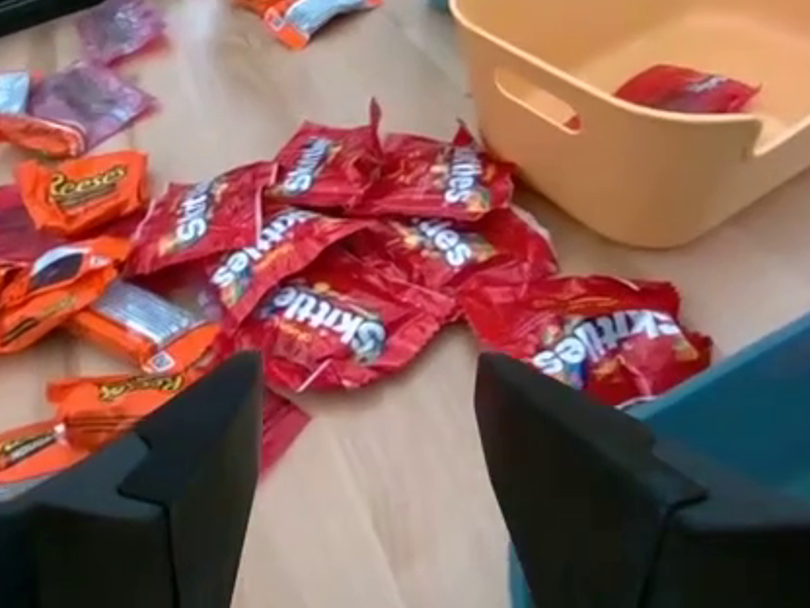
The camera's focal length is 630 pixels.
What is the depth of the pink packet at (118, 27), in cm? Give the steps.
True size ~ 6.3 cm
Edge pixels: (86, 48), (152, 6)
Size in the image = sqrt((152 - 86)**2 + (48 - 6)**2) = 78 px
Distance from the camera = focal length * true size / size in the image = 630 * 6.3 / 78 = 50.9 cm
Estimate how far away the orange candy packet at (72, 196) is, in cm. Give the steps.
True size ~ 5.9 cm
Edge pixels: (24, 201), (142, 189)
Size in the image = sqrt((142 - 24)**2 + (201 - 189)**2) = 119 px
Distance from the camera = focal length * true size / size in the image = 630 * 5.9 / 119 = 31.2 cm
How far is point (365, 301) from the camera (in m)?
0.26
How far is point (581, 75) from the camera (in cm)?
34.4
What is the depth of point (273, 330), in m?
0.26
